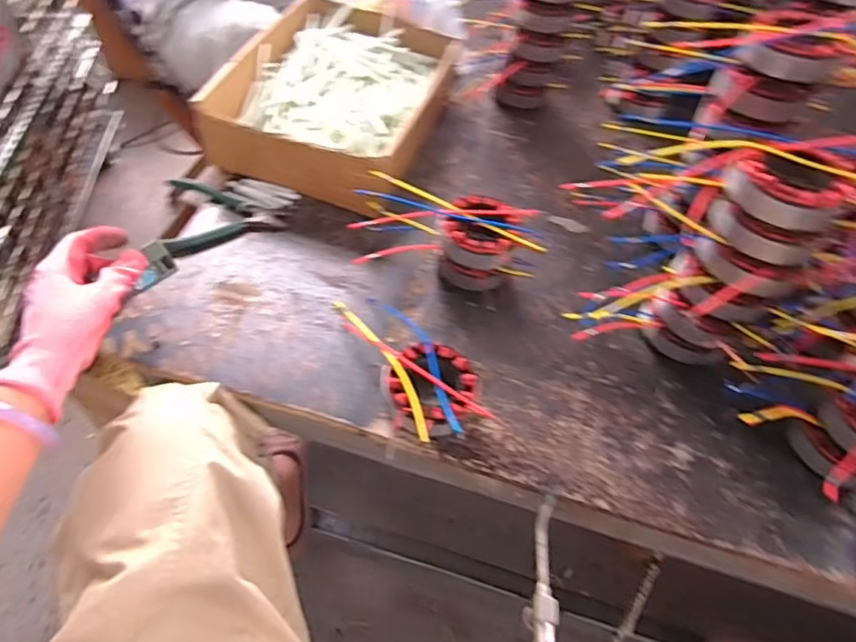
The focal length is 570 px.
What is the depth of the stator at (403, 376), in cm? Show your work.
Opposite edges: (333, 302), (494, 419)
Actual span ~ 19.6 cm
Span in pixels = sqrt((494 - 333)**2 + (419 - 302)**2) = 199 px
Distance = focal length * actual span / span in pixels = 570 * 19.6 / 199 = 56.1 cm
